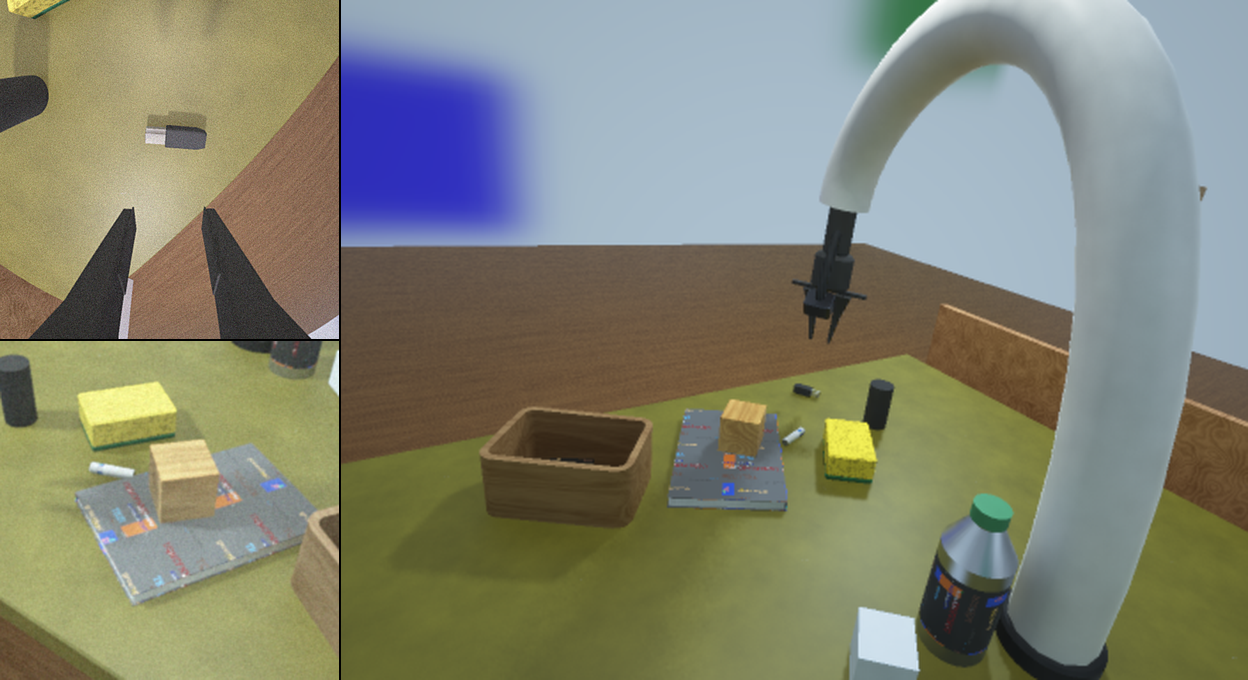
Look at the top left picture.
| sideways and up-down fingertip shift to the plug | 0.006 m right, 0.005 m up |
| forward gap from the jaw tips along the gripper's pointing direction to the plug | 0.084 m |
| fingers-to-cylinder vertical offset, gripper frame | 0.044 m up |
| the cylinder approach depth from the fingertips | 0.035 m |
| TCP lateral offset to the cylinder | 0.096 m left |
